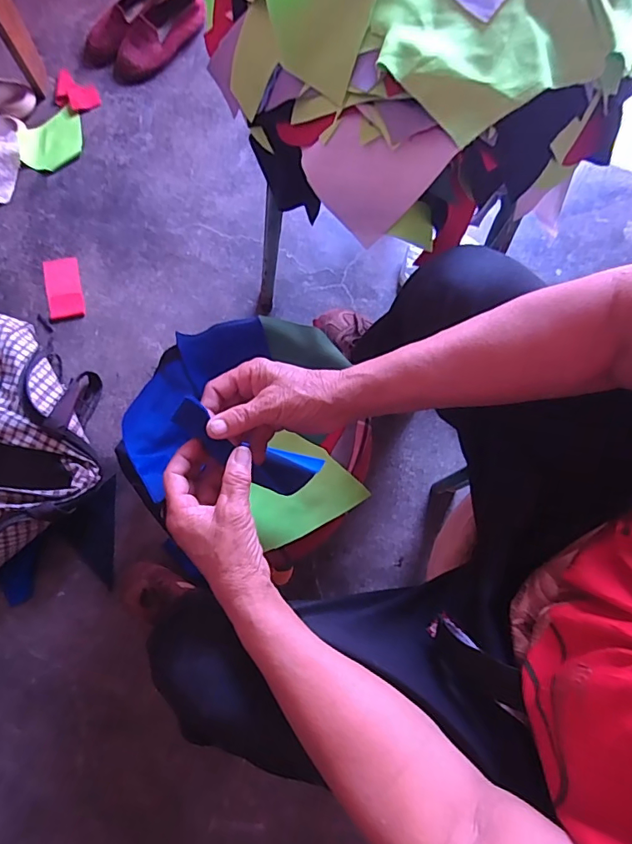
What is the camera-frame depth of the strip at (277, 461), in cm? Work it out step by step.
Edge pixels: (173, 414), (309, 481)
Physical size across the line of sight: about 13.2 cm
Apparent size = sqrt((309 - 173)^2 + (481 - 414)^2) = 152 px
Focal length: about 480 px
Distance from the camera = focal length * physical size / apparent size = 480 * 13.2 / 152 = 41.7 cm
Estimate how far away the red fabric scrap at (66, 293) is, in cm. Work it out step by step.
Edge pixels: (58, 258), (68, 320)
Physical size across the line of sight: about 11.5 cm
Apparent size = sqrt((68 - 58)^2 + (320 - 258)^2) = 63 px
Distance from the camera = focal length * physical size / apparent size = 480 * 11.5 / 63 = 87.6 cm
